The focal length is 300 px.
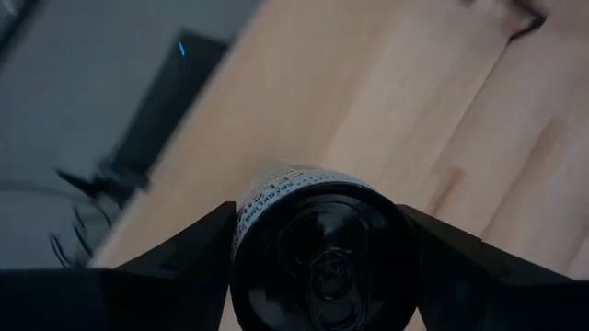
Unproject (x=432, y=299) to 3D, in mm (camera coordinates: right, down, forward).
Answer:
(38, 36, 82)

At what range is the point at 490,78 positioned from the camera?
415 millimetres

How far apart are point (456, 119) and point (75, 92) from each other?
1.372 meters

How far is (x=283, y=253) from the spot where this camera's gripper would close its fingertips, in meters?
0.031

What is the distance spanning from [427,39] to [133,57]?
48.49 inches

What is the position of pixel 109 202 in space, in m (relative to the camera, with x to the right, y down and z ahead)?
(-0.747, 0.136, 1.178)

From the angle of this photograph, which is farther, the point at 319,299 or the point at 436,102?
the point at 436,102

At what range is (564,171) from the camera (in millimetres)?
426

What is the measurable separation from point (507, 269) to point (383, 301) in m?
0.035

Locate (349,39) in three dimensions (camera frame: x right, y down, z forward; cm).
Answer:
(4.5, -11.0, 25.3)

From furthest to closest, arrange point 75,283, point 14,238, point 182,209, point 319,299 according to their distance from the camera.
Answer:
point 14,238 → point 182,209 → point 319,299 → point 75,283

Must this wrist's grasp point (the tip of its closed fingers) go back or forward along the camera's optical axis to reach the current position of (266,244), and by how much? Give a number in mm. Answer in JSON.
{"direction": "back", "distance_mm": 28}

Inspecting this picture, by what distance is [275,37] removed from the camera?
0.812 ft

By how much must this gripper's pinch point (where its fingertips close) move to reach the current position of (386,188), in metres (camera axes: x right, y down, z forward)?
(0.067, -0.002, 0.147)

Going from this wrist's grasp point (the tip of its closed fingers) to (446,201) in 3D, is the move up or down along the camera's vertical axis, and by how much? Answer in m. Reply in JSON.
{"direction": "down", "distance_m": 0.027}

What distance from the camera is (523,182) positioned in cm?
42.2

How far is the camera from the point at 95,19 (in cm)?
115.5

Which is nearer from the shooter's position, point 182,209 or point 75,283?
point 75,283

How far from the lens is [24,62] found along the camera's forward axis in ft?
3.740

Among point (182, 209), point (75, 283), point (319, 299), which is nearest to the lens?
point (75, 283)

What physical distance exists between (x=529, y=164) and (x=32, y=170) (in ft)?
5.076

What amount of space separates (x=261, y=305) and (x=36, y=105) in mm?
1490

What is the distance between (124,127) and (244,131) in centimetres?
113.7

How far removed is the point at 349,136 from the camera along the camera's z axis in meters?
0.254

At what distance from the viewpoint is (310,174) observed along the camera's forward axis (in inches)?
3.62

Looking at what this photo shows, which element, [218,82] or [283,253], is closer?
[283,253]

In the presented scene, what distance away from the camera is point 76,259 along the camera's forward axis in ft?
3.856
